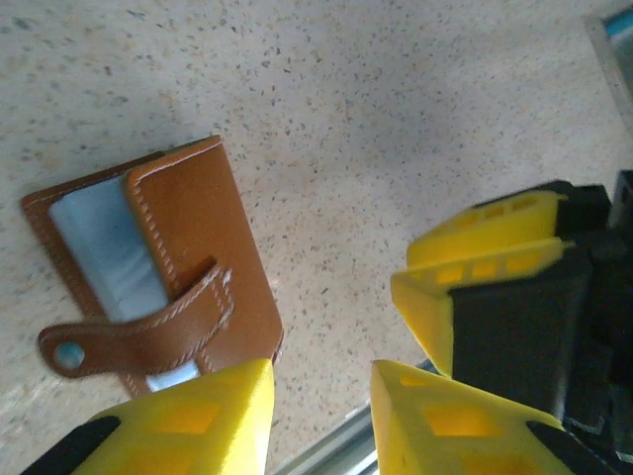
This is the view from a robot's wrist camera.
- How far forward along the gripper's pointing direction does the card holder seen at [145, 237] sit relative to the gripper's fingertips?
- 1.3 inches.
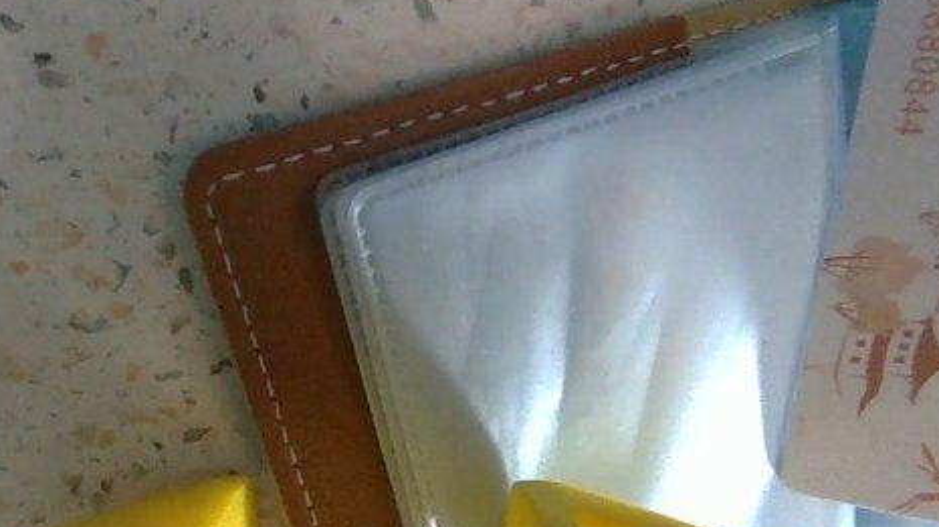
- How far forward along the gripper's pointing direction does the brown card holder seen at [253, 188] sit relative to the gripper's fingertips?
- 0.2 inches.
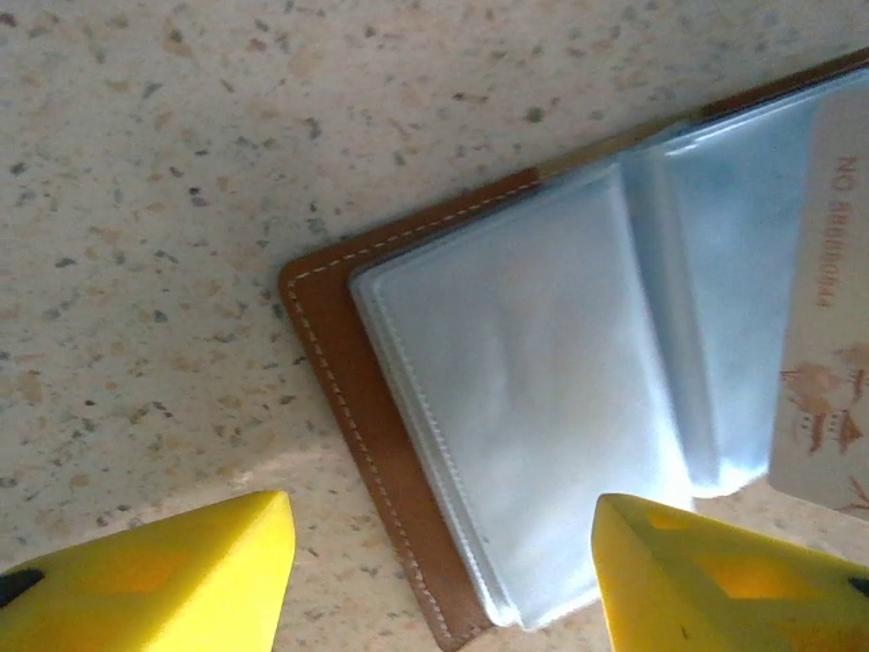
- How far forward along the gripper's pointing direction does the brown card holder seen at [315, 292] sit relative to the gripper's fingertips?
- 1.1 inches.
